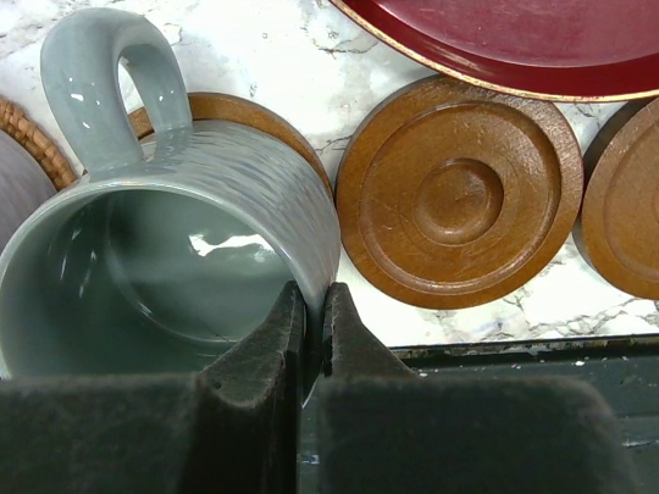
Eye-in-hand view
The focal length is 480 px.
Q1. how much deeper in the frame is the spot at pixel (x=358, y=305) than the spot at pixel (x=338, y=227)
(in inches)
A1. 1.7 in

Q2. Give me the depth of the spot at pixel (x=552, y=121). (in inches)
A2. 7.6 in

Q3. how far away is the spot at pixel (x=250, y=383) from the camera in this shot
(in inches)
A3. 3.0 in

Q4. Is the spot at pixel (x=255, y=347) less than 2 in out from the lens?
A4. no

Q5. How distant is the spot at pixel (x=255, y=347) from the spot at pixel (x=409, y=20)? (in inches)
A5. 5.7 in

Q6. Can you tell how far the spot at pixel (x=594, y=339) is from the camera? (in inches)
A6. 10.1 in

